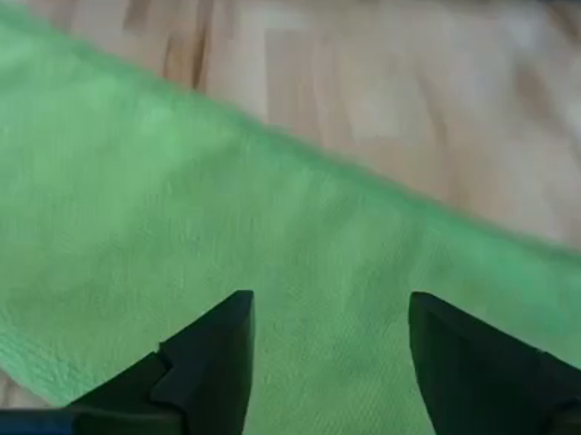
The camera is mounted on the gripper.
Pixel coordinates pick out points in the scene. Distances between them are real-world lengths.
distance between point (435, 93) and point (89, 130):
18.9 centimeters
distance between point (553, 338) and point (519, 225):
5.7 centimeters
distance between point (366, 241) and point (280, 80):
11.7 centimeters
